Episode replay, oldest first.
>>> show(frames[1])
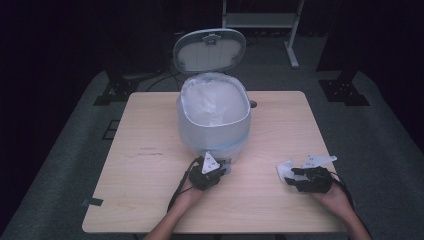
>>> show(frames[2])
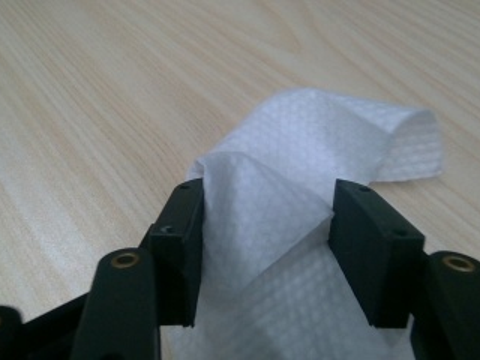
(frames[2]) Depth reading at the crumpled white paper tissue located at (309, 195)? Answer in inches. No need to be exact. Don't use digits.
Four inches
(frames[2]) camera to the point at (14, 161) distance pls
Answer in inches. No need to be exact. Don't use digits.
Five inches
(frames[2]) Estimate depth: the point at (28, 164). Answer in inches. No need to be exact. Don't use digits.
Five inches
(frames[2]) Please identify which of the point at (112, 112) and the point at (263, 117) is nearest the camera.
The point at (263, 117)
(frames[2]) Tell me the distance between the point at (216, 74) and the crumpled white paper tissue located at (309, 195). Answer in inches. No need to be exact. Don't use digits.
Three inches
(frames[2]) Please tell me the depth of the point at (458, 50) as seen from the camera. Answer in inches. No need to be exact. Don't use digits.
Six inches
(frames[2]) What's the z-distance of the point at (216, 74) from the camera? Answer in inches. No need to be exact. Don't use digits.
Six inches
